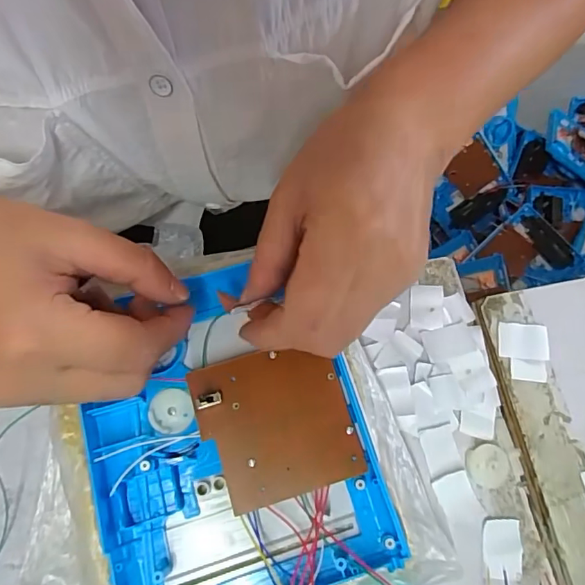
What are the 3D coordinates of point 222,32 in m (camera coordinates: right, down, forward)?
(-0.031, -0.117, 0.219)

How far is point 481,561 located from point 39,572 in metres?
0.23

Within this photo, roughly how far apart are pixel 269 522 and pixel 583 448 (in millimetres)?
176

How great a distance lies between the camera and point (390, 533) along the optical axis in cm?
22.9

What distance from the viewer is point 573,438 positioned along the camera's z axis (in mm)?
269

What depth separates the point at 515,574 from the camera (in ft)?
0.85

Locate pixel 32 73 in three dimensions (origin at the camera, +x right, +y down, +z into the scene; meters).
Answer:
(-0.111, -0.093, 0.207)

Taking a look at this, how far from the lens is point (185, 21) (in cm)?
21.5

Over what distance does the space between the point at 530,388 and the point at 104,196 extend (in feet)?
0.89

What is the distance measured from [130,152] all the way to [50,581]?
0.728 feet

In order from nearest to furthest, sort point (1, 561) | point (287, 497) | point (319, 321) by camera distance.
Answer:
point (319, 321) → point (287, 497) → point (1, 561)

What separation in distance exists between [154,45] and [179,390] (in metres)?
0.17

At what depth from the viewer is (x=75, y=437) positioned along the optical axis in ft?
0.79

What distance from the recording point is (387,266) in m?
0.19

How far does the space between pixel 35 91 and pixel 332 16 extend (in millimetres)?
143

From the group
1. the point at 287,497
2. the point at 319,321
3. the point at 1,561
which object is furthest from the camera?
the point at 1,561

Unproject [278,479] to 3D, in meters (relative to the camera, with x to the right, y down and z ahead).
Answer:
(-0.007, 0.091, 0.236)

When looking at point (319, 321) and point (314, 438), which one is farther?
point (314, 438)

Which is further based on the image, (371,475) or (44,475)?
(44,475)

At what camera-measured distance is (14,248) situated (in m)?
0.18

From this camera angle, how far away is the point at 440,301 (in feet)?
0.99

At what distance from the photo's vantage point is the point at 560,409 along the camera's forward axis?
27.4cm
